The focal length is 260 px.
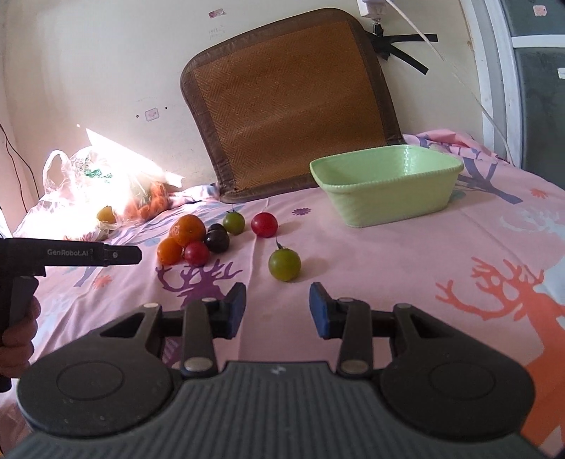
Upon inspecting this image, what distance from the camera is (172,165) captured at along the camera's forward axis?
55.3 centimetres

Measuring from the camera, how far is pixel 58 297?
0.897 ft

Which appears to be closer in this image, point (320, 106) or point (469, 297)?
point (469, 297)

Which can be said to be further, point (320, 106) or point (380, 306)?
point (320, 106)

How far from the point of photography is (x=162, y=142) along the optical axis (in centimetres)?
52.8

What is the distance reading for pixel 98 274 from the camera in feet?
0.997

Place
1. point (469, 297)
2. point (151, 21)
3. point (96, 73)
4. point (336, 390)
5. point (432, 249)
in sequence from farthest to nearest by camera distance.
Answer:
point (96, 73)
point (151, 21)
point (432, 249)
point (469, 297)
point (336, 390)

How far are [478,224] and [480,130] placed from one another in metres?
0.430

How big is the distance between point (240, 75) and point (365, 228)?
0.384 meters

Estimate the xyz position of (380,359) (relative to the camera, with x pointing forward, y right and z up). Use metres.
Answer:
(0.127, 0.054, -0.072)

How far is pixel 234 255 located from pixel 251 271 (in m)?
0.047

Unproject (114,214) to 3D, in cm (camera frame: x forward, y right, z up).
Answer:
(49.0, -36.4, 3.2)

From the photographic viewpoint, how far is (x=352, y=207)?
260mm

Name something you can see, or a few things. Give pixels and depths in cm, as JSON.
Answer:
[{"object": "lone green tomato", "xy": [284, 265], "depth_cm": 22.0}]

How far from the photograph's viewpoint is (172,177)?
1.861ft

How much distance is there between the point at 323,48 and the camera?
412 mm

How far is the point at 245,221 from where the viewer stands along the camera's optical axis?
1.106 feet

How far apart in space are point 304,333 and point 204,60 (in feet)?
1.687
